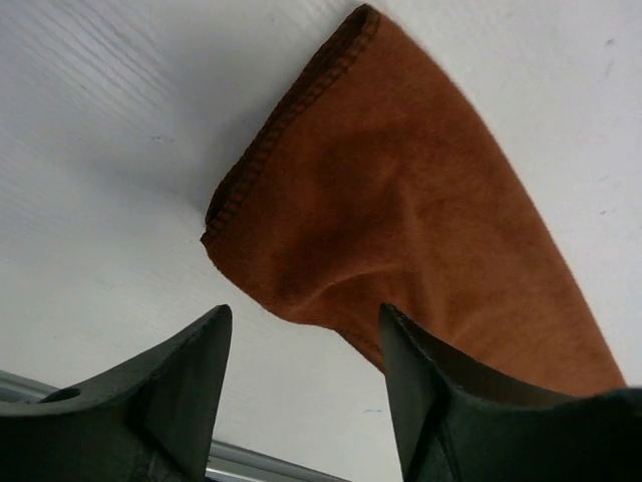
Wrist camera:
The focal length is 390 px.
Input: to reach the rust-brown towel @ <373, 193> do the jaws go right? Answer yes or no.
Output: yes
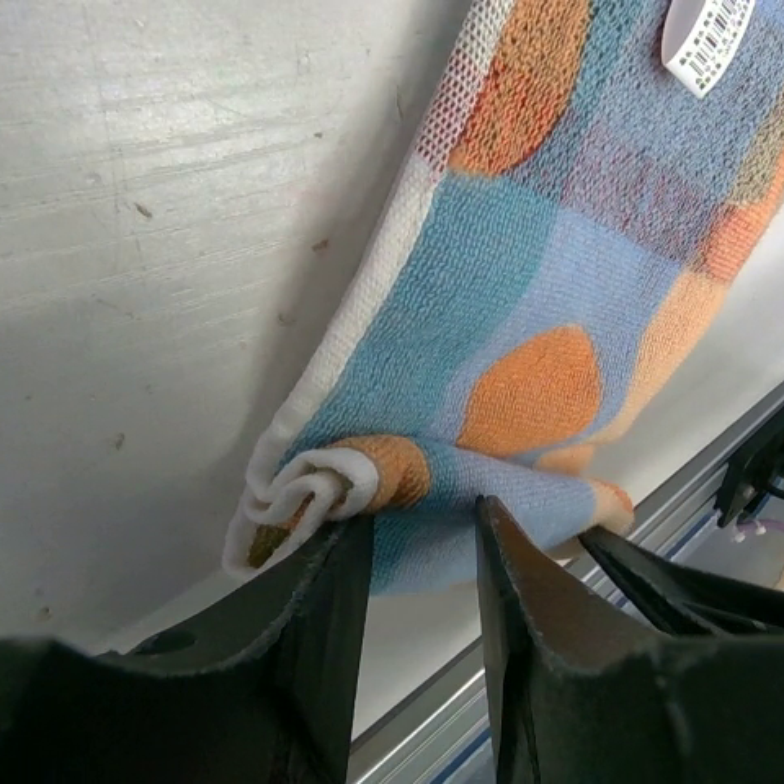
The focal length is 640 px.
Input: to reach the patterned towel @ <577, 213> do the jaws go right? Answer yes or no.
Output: yes
